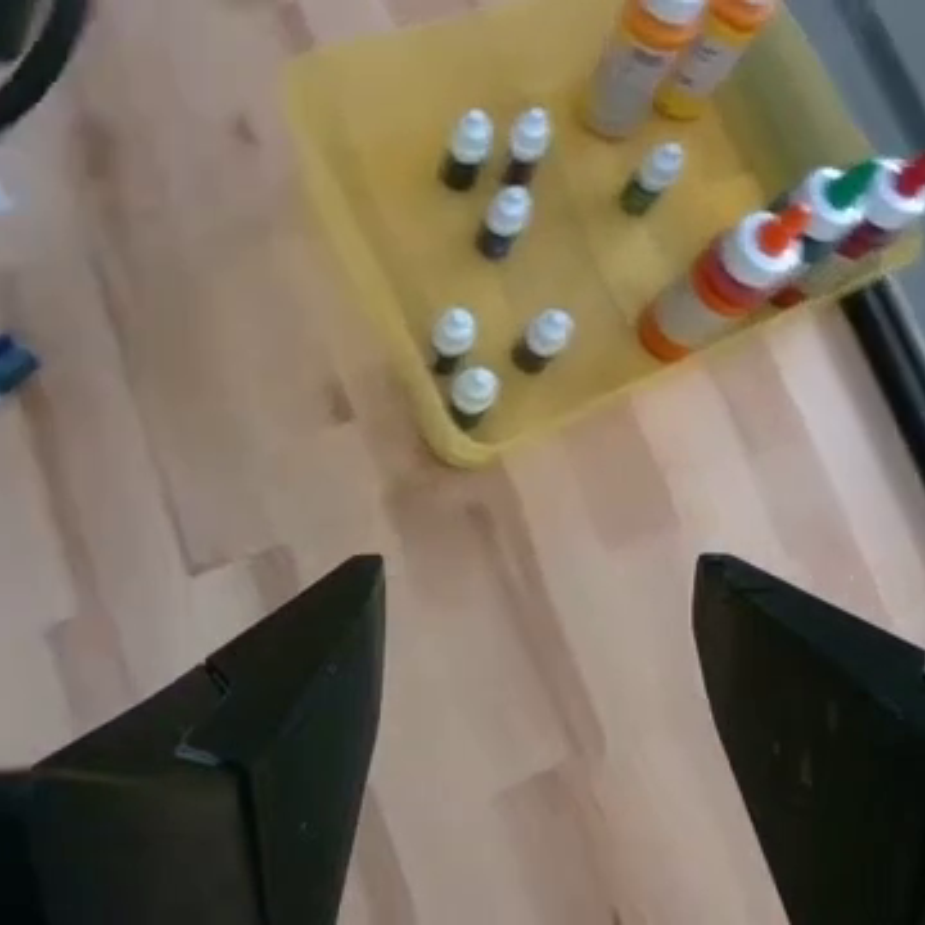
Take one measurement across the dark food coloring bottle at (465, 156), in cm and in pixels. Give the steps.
Actual size: about 3.9 cm
Edge pixels: (455, 187), (481, 112)
Size in pixels = sqrt((481 - 455)^2 + (187 - 112)^2) = 79 px
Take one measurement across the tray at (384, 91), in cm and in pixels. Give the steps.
Actual size: about 26.3 cm
Edge pixels: (350, 282), (810, 52)
Size in pixels = sqrt((810 - 350)^2 + (282 - 52)^2) = 514 px
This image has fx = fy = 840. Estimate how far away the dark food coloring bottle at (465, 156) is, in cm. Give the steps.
Depth = focal length * actual size / size in pixels = 840 * 3.9 / 79 = 41.5 cm
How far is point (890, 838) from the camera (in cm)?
6.9
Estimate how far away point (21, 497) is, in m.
0.340
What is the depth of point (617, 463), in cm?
40.2
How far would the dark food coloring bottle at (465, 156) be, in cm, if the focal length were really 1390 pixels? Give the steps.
Depth = focal length * actual size / size in pixels = 1390 * 3.9 / 79 = 68.6 cm
